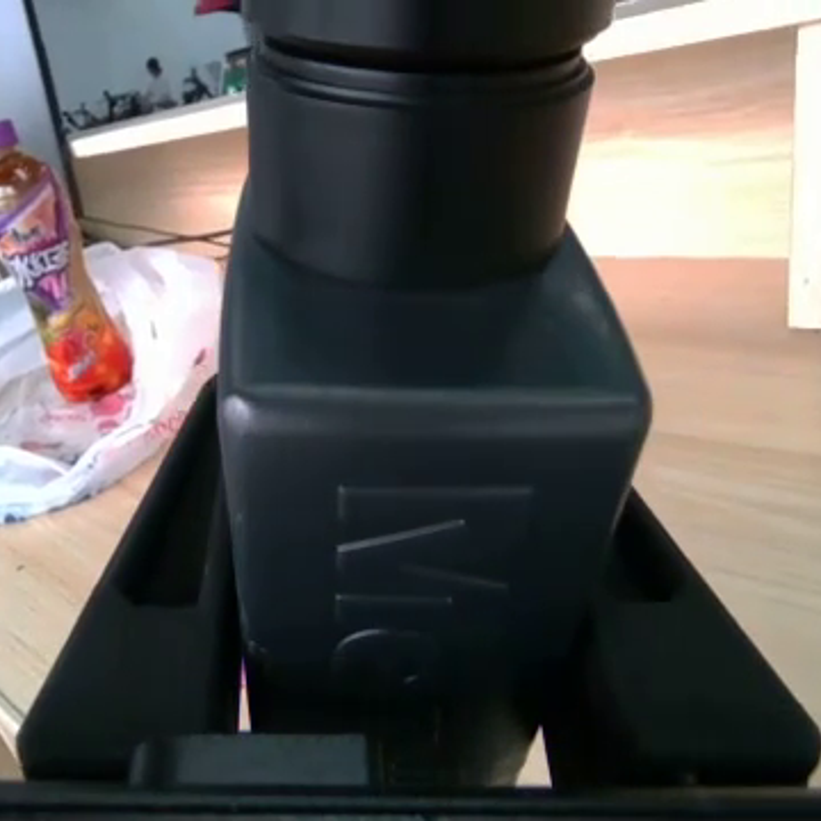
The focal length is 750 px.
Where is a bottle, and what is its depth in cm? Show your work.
Pixel: (21, 201)
Endpoints: (9, 274), (81, 245)
Size in the image = √((81 - 9)² + (274 - 245)²) = 78 px
Physical size ≈ 5.8 cm
Depth = focal length · physical size / size in the image = 750 · 5.8 / 78 = 55.8 cm
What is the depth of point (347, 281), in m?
0.070
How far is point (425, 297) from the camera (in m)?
0.069
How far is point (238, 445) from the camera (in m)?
0.062
